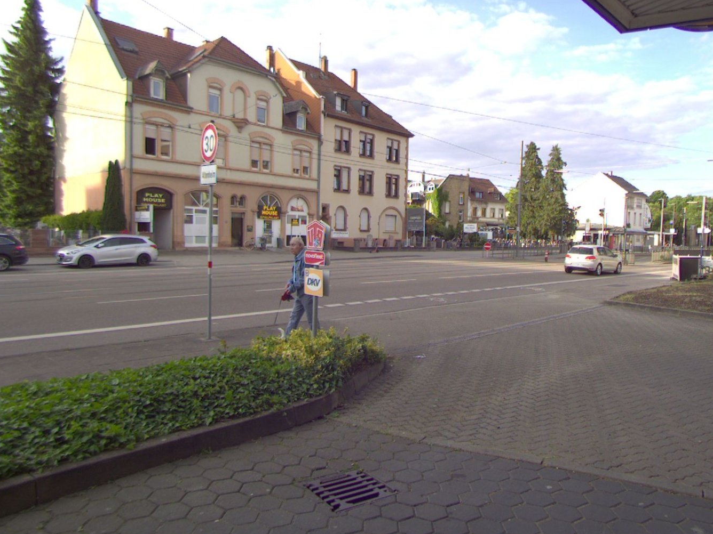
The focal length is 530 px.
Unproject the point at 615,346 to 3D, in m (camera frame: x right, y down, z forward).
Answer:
(4.00, 1.17, 7.92)

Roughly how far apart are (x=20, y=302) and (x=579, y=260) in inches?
897

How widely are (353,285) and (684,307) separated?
922cm

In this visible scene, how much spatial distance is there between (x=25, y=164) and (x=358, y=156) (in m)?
26.4

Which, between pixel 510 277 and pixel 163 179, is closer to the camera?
pixel 510 277

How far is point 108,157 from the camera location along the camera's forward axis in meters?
32.7

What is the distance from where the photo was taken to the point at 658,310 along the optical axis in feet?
37.6

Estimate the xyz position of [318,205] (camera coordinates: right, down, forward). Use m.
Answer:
(-3.15, -5.02, 45.13)

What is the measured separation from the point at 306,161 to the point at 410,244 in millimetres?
12758

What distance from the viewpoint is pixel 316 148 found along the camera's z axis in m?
44.4

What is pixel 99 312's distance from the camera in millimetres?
11088

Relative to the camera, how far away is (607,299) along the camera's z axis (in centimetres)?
1368

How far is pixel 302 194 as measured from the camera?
4390cm

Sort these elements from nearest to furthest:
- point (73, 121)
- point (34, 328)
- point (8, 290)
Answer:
point (34, 328) < point (8, 290) < point (73, 121)

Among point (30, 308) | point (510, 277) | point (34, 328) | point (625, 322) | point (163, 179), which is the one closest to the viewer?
point (34, 328)

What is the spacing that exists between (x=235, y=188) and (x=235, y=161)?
1.96 m

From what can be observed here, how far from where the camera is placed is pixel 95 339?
8.78 m

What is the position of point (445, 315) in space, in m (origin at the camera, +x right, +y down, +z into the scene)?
(1.93, 1.00, 11.29)

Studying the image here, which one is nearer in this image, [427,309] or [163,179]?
[427,309]

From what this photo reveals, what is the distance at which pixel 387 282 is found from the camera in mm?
17946

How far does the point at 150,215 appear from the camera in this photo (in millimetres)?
37745

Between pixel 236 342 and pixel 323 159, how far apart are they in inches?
1509
